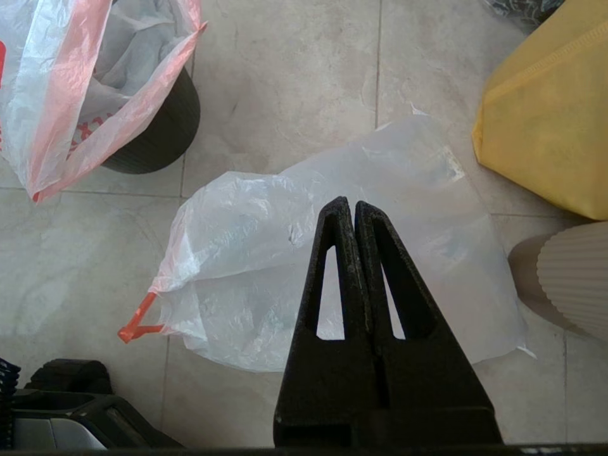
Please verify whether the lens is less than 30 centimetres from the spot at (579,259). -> No.
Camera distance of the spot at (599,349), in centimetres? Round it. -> It's 66 centimetres away.
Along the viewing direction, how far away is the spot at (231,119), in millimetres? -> Its depth is about 660 millimetres.
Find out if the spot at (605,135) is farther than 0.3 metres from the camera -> Yes.
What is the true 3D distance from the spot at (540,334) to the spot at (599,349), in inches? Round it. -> They're about 4 inches apart.
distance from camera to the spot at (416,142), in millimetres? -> Maybe 594 millimetres.
